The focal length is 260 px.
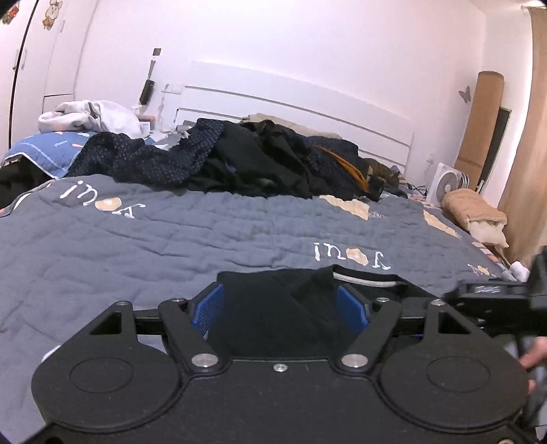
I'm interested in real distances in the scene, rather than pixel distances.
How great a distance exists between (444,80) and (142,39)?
96.77 inches

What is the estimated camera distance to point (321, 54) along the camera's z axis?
1480 millimetres

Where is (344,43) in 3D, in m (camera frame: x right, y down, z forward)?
(0.458, -1.300, 1.452)

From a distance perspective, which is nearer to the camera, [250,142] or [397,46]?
[250,142]

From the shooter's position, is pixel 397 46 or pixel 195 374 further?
pixel 397 46

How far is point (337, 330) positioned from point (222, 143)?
578 mm

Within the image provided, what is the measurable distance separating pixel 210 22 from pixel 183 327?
2.014 meters

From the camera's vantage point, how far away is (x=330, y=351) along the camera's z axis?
274 millimetres

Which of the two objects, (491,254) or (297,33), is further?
(297,33)

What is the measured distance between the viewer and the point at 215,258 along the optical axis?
0.400 metres

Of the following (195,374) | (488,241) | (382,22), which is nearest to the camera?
(195,374)

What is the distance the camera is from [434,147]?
179.0 centimetres

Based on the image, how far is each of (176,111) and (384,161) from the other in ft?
5.086

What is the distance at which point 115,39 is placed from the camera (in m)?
1.297

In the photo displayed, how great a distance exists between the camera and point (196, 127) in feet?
2.374

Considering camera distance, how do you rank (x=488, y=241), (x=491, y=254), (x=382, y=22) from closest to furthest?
1. (x=491, y=254)
2. (x=488, y=241)
3. (x=382, y=22)

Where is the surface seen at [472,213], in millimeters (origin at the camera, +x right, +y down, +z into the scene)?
(1238, -72, 1306)

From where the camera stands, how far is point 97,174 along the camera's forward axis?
500 millimetres

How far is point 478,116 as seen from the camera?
1472mm

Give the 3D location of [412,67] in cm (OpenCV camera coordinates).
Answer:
(103.3, -123.3, 152.3)

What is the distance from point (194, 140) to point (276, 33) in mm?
1312

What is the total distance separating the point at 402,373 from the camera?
0.157ft

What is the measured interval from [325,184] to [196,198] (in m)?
0.492
